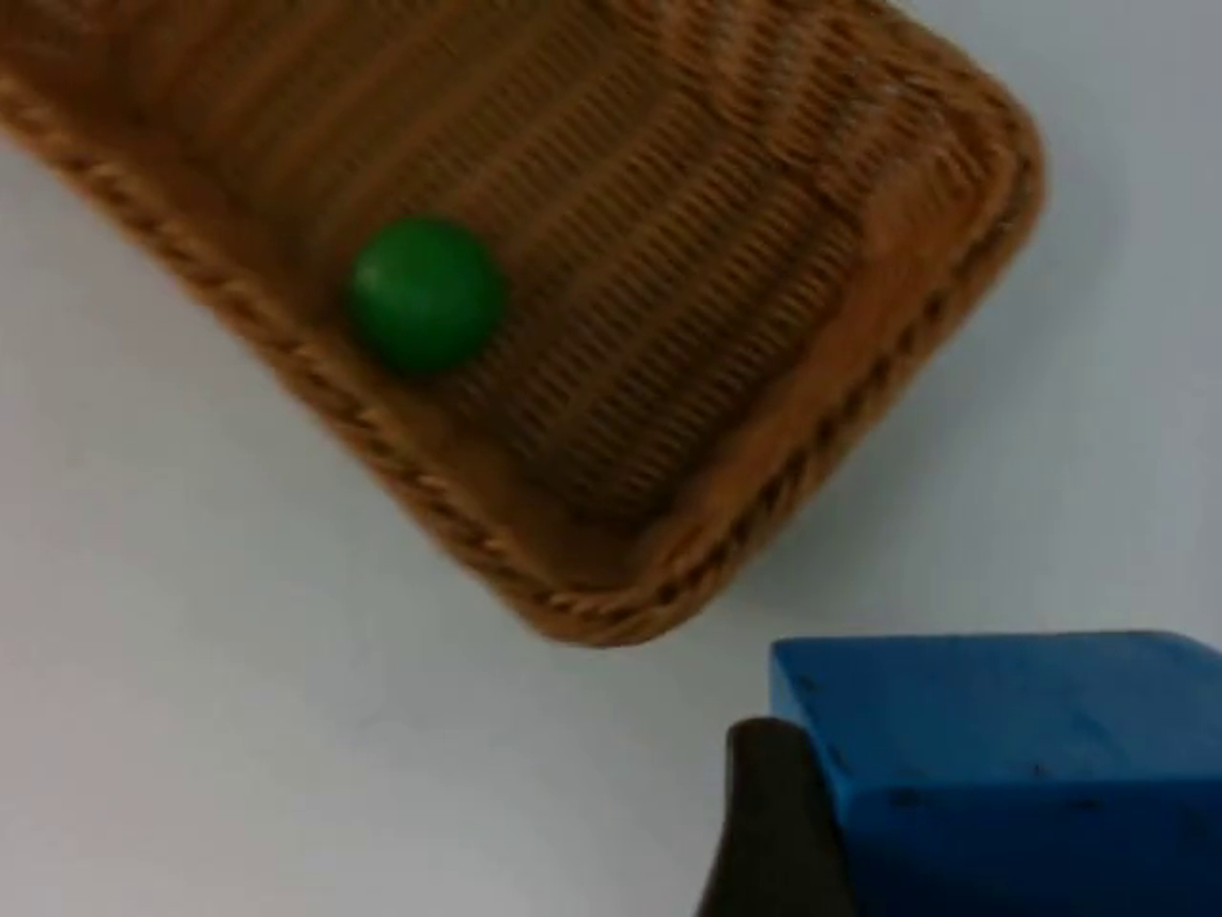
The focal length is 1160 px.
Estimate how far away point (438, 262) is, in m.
0.32
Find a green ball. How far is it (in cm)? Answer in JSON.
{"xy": [424, 293], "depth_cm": 32.0}
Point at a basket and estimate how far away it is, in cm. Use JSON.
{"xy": [629, 604], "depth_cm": 28.5}
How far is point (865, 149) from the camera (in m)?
0.35
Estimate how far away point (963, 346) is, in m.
0.37
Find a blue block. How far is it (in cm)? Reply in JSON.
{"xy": [1014, 763], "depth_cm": 11.3}
